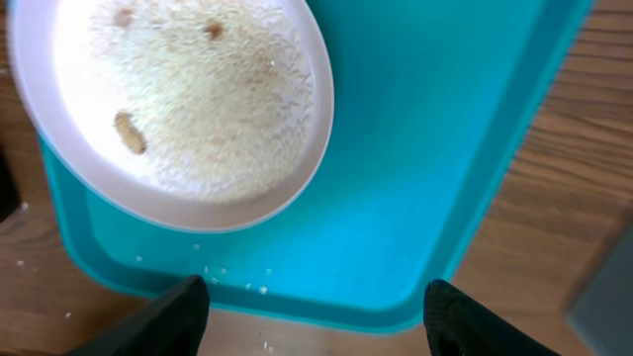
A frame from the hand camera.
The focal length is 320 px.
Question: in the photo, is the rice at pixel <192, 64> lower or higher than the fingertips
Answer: higher

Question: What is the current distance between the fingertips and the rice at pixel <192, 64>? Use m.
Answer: 0.156 m

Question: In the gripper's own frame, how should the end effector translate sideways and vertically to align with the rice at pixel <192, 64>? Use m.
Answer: 0.073 m left, 0.050 m up

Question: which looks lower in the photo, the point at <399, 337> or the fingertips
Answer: the point at <399, 337>

